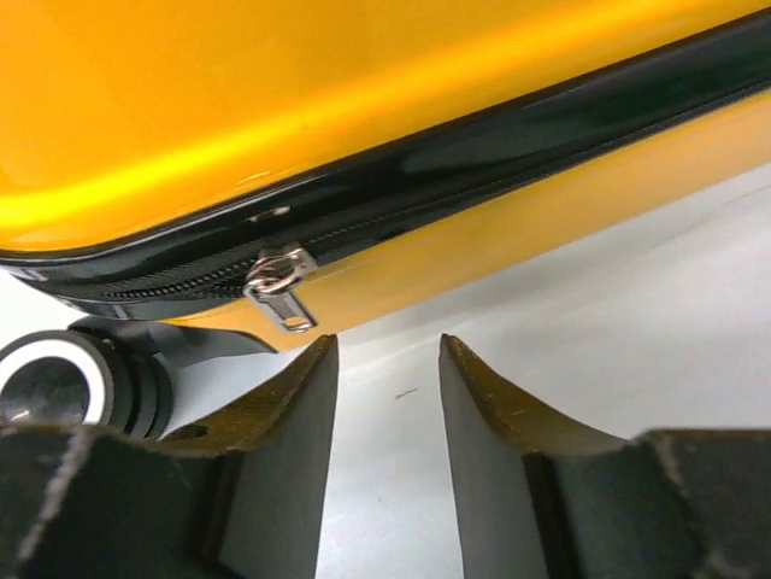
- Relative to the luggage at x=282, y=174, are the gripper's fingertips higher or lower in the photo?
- lower
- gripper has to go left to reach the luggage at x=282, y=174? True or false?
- true
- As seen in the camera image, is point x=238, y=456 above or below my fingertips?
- below
